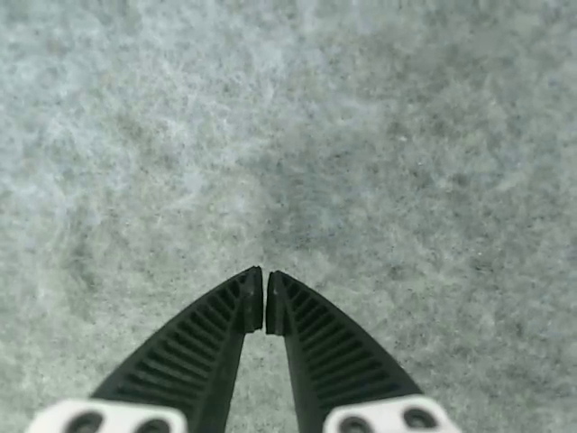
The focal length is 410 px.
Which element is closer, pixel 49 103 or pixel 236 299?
pixel 236 299

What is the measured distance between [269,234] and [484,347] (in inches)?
3.35

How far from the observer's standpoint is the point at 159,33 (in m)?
0.127

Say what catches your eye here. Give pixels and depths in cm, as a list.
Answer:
- grey counter (361, 135): 13.0 cm

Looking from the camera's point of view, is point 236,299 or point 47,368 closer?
point 236,299

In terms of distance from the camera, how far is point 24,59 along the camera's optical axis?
0.424 ft

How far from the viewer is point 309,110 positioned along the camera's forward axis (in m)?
0.129

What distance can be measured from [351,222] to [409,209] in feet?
0.064

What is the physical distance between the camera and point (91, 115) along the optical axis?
13.1cm

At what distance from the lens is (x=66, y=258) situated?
0.461 feet

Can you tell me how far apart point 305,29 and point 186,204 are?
6.7cm

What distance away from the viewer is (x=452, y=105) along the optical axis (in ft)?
0.420

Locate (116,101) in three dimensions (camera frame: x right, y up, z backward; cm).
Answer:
(-5.3, 3.5, -13.0)

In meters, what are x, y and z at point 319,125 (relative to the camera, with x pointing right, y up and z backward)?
(0.011, 0.027, -0.130)

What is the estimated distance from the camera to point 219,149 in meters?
0.132

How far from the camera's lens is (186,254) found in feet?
0.455

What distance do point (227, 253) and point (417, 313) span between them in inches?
2.69

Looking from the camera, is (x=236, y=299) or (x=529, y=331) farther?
(x=529, y=331)
